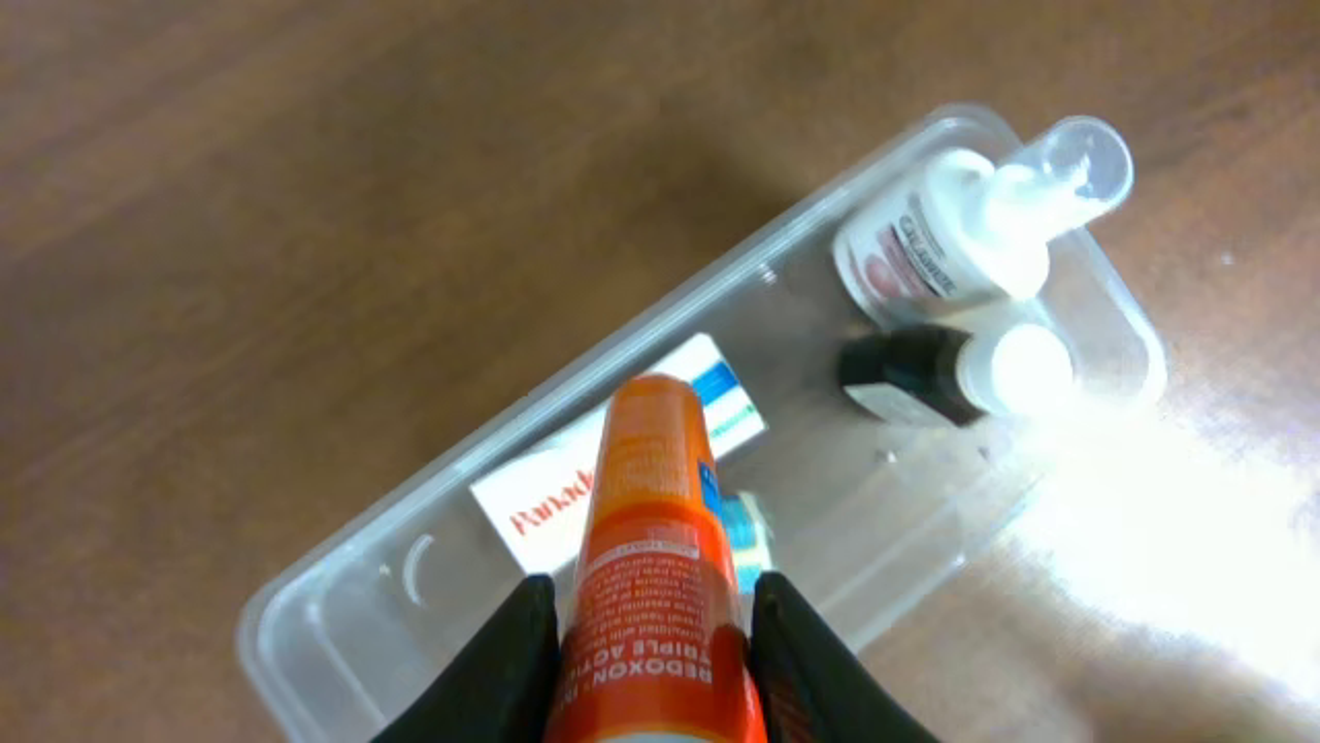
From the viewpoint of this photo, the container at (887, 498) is 0.332 meters away.
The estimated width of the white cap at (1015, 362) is 0.036 meters.
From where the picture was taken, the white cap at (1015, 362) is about 0.219 meters away.
